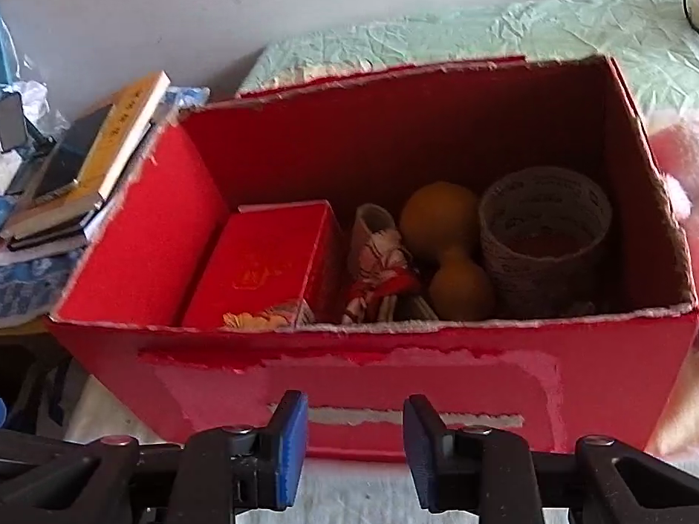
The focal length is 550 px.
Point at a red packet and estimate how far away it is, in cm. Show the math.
Pixel: (259, 265)
Edges: (206, 266), (338, 266)
Apparent span = 338 − 206 = 132 px
Physical span ≈ 8.1 cm
Distance from the camera = focal length × physical span ÷ apparent span = 550 × 8.1 ÷ 132 = 33.8 cm
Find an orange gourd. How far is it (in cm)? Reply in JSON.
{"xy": [449, 246], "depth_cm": 29.7}
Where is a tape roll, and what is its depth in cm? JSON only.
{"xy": [545, 228], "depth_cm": 32.1}
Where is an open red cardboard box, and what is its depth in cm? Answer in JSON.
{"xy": [378, 358], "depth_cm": 18.2}
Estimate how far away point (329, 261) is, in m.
0.328
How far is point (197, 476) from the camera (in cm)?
7.4
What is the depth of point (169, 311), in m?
0.302
